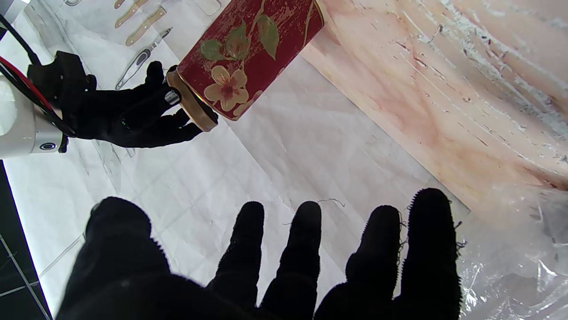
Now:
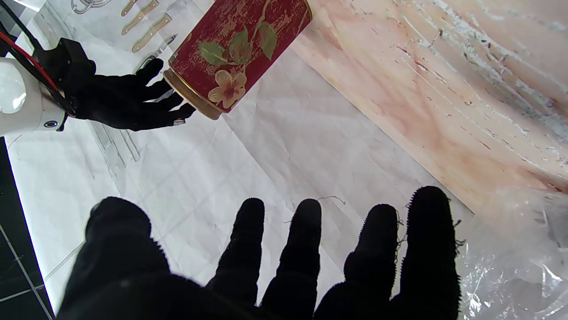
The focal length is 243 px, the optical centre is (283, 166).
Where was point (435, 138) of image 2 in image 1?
[433, 134]
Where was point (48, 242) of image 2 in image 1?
[42, 238]
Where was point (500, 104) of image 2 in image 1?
[498, 101]
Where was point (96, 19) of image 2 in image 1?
[88, 11]
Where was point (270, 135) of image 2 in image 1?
[266, 131]
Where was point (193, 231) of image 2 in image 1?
[190, 227]
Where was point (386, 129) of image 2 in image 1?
[383, 125]
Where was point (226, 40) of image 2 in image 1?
[224, 36]
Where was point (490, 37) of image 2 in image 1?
[490, 33]
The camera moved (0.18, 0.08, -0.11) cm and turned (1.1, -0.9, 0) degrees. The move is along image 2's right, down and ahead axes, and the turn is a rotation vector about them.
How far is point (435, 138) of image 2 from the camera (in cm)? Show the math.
In image 1: (433, 134)
Lens distortion: small
Without the rotation = (433, 134) rotated by (-1.1, 0.9, 0) degrees = (438, 138)
Shift in x = 438 - 435 = 3 px, too small to triangulate
Depth by eye ≈ 30.2 cm
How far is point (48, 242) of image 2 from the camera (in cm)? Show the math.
In image 1: (42, 238)
Lens distortion: small
Without the rotation = (42, 238) rotated by (-1.1, 0.9, 0) degrees = (48, 242)
Shift in x = 48 - 48 = 0 px, too small to triangulate
Depth by eye ≈ 66.4 cm
